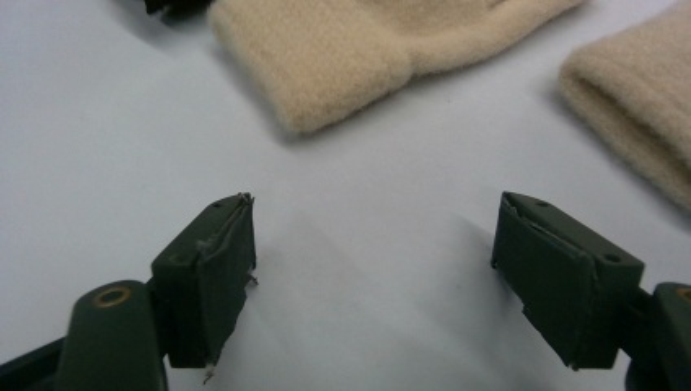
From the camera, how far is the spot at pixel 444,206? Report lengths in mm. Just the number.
117

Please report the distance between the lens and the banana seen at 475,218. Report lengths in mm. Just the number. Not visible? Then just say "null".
null

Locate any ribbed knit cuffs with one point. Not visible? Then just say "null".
343,56

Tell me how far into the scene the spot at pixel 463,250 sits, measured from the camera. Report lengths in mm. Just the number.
109

